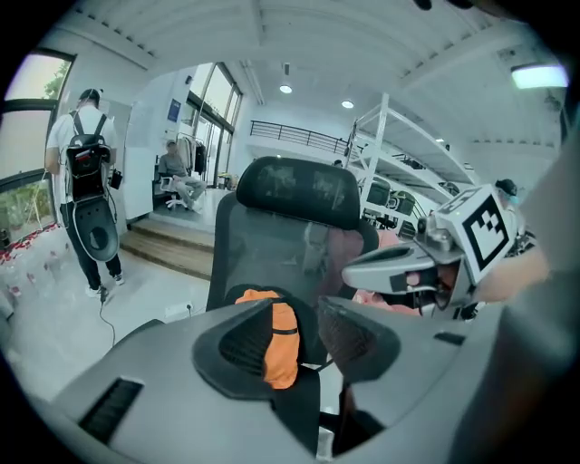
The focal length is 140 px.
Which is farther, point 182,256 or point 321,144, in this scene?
point 321,144

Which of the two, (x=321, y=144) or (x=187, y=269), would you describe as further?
(x=321, y=144)

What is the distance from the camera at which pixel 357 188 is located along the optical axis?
32.5 cm

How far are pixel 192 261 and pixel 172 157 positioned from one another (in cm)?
188.1

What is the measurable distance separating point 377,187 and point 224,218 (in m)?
1.251

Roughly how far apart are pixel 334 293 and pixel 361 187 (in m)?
1.096

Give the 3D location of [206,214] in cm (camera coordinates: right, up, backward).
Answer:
(-144.5, 26.7, -212.5)

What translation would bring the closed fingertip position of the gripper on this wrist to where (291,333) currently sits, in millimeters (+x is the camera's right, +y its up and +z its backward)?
(-6, -224, -203)

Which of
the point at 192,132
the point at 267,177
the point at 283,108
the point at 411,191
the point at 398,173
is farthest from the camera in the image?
the point at 283,108

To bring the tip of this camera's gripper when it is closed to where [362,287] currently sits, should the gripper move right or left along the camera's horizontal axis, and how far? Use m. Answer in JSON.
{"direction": "right", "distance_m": 0.085}

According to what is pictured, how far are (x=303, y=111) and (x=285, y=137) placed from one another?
1466mm

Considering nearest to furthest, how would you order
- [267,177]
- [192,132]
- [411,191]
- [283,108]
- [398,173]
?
[267,177]
[398,173]
[411,191]
[192,132]
[283,108]

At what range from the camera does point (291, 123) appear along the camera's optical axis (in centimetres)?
526.0

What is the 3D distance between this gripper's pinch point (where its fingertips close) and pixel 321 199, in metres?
0.304

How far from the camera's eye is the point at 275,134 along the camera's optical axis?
542.9 centimetres

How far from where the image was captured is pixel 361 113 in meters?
4.682

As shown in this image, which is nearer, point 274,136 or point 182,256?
point 182,256

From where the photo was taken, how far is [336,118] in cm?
499.3

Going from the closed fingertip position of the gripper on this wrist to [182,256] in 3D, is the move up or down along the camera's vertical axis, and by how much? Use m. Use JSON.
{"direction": "down", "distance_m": 0.245}

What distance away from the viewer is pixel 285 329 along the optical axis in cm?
31.0

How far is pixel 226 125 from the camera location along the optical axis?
4.120 metres

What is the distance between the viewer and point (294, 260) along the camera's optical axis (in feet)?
1.393

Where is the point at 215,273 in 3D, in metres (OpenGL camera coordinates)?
(-0.254, -0.147, -0.417)

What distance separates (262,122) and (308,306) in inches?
281.80

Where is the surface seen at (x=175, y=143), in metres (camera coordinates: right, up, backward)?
(-1.972, 1.483, -1.695)

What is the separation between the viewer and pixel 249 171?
363 mm

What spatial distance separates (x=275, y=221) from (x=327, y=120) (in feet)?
22.913
